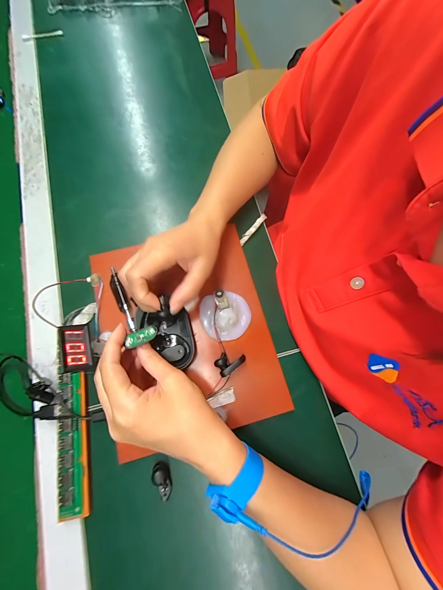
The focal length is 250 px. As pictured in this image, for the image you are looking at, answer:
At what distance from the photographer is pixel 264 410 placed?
0.284 m

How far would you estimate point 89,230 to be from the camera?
35.5 centimetres

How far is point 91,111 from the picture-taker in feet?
1.286

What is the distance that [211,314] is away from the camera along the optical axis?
0.312 m

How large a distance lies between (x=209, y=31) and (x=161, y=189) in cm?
154.8

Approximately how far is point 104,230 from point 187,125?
22.6 centimetres

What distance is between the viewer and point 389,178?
0.651ft

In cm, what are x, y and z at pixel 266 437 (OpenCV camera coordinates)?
(5.3, 16.7, 28.8)

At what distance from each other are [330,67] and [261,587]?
0.507 m

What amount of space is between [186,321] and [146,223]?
168mm

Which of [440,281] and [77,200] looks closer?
[440,281]

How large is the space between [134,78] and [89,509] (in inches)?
24.26

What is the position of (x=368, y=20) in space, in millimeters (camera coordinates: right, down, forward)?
(111, -208, 186)

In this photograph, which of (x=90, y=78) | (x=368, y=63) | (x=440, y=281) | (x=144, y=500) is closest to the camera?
(x=440, y=281)

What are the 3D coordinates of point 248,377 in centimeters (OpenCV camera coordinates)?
(3.3, 10.0, 30.0)

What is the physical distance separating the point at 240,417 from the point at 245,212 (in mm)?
270

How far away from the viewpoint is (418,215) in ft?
0.546

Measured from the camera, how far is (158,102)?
41.4 centimetres

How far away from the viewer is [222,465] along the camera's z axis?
0.652 feet

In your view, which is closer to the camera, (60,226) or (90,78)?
(60,226)

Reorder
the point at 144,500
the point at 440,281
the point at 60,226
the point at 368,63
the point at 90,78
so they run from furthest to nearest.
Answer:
the point at 90,78
the point at 60,226
the point at 144,500
the point at 368,63
the point at 440,281

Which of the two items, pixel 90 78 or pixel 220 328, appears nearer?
pixel 220 328

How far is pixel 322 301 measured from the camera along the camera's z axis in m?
0.263
